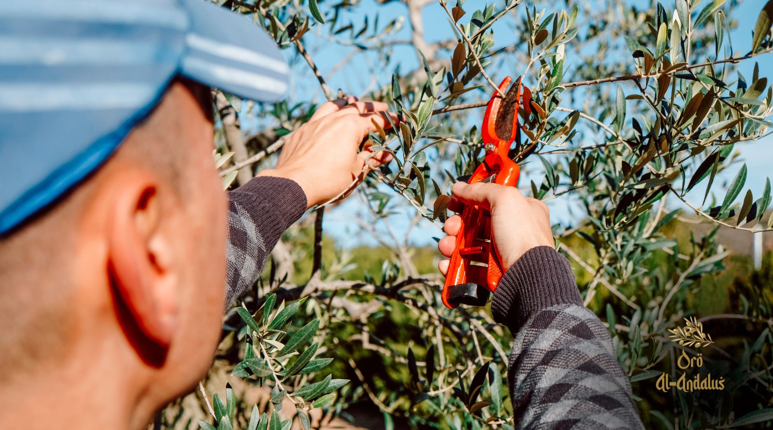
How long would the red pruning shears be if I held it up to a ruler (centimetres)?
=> 20.0
